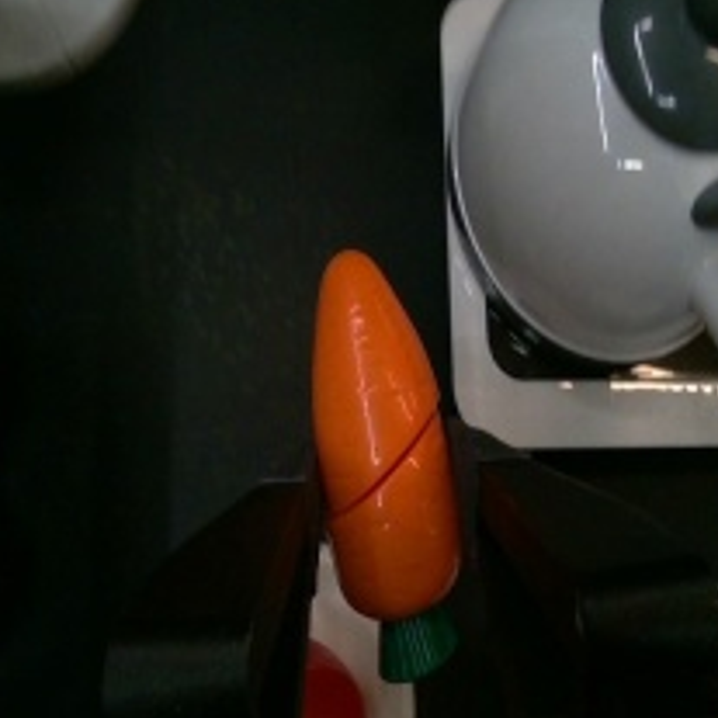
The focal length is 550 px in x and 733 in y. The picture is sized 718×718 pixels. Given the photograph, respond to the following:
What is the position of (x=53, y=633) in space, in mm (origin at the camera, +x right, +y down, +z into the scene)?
(-117, 79, 209)

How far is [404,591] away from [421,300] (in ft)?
0.409

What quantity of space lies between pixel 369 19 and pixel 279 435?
0.475 feet

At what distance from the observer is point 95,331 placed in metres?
0.224

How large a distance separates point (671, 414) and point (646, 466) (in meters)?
0.028

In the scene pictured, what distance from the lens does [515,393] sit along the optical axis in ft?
0.663

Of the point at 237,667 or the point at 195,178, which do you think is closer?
the point at 237,667

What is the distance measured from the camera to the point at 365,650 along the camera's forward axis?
0.204 metres

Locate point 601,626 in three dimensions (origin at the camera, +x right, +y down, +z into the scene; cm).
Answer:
(3.2, 2.6, 7.0)

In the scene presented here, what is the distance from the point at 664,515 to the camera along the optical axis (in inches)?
8.75

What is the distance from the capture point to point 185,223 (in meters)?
0.230

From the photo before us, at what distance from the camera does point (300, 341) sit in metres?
0.226

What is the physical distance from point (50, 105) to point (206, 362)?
0.108 meters

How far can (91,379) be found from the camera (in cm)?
22.2

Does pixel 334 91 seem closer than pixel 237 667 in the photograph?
No

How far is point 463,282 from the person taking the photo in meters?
0.210

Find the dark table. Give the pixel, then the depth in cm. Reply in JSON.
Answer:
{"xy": [209, 303], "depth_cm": 22.7}
